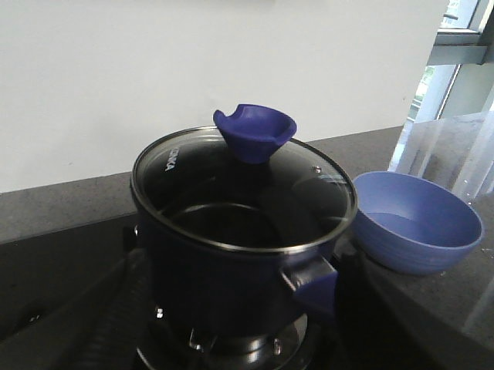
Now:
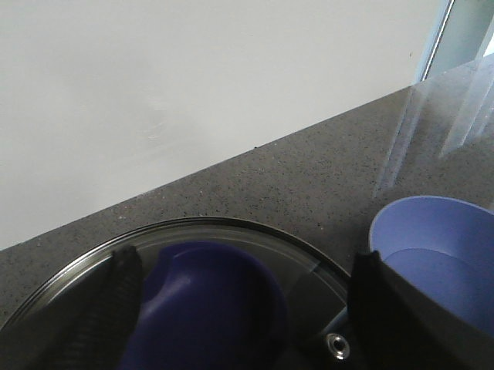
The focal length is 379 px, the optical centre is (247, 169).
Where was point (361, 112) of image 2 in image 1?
[361, 136]
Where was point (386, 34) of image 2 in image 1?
[382, 77]
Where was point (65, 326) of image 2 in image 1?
on the gripper
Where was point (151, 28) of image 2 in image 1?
[218, 40]
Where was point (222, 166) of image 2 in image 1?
hidden
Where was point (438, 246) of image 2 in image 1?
[403, 212]
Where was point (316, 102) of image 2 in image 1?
[324, 120]
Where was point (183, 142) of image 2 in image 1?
hidden
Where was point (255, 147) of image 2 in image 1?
hidden
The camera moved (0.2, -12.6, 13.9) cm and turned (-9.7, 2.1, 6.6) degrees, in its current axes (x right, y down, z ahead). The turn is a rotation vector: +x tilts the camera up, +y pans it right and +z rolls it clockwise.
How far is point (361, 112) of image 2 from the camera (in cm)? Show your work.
Match in image 1: (361, 136)
Lens distortion: small
Corrected for the turn = (361, 136) rotated by (9.7, -2.1, -6.6) degrees = (341, 58)
Parallax in y = 58 - 112 = -54 px
Pixels from centre = 58 - 169 = -111 px
Depth = (focal length · move down - pixels from centre · move ahead) / parallax = (379 · (-12.6) - (-111) · 13.9) / (-54) = (-4775.4 - (-1542.9)) / (-54) = -3232.5 / (-54) = 59.9 cm
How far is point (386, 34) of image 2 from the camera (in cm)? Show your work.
Match in image 1: (382, 77)
Lens distortion: small
Corrected for the turn = (382, 77) rotated by (9.7, -2.1, -6.6) degrees = (359, -8)
Parallax in y = -8 - 34 = -42 px
Pixels from centre = -8 - 169 = -177 px
Depth = (focal length · move down - pixels from centre · move ahead) / parallax = (379 · (-12.6) - (-177) · 13.9) / (-42) = (-4775.4 - (-2460.3)) / (-42) = -2315.1 / (-42) = 55.1 cm
